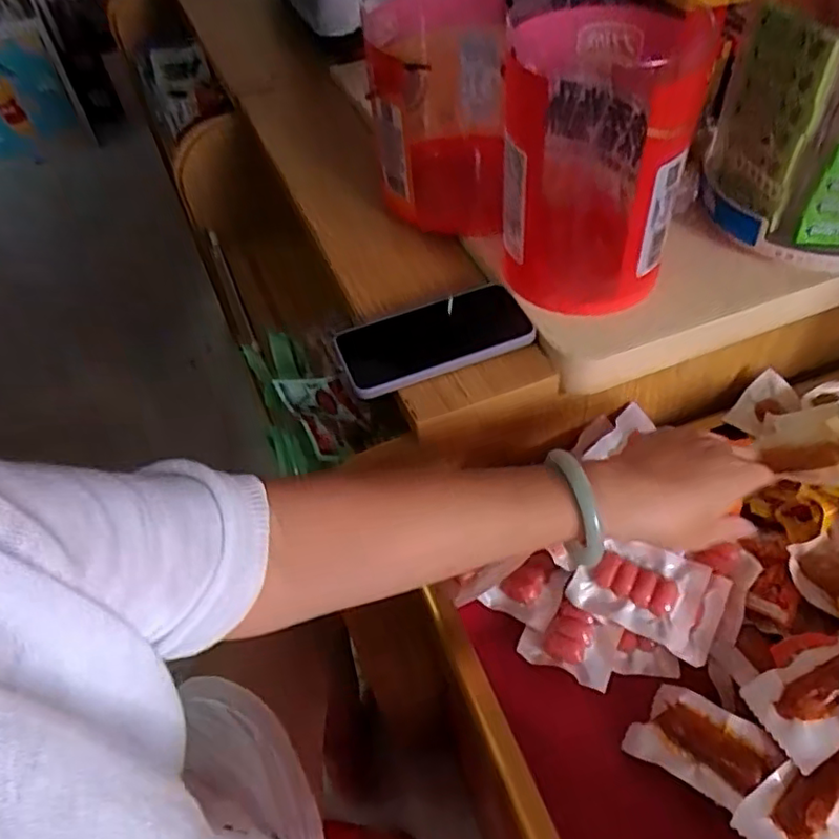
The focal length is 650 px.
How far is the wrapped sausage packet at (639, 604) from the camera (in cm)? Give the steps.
Endpoints: (575, 571), (694, 626)
True size ~ 9.9 cm
Size in the image = sqrt((694 - 575)**2 + (626 - 571)**2) = 131 px
Depth = focal length * true size / size in the image = 650 * 9.9 / 131 = 49.1 cm
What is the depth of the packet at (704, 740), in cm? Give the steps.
Endpoints: (657, 691), (785, 765)
True size ~ 10.0 cm
Size in the image = sqrt((785 - 657)**2 + (765 - 691)**2) = 148 px
Depth = focal length * true size / size in the image = 650 * 10.0 / 148 = 43.9 cm
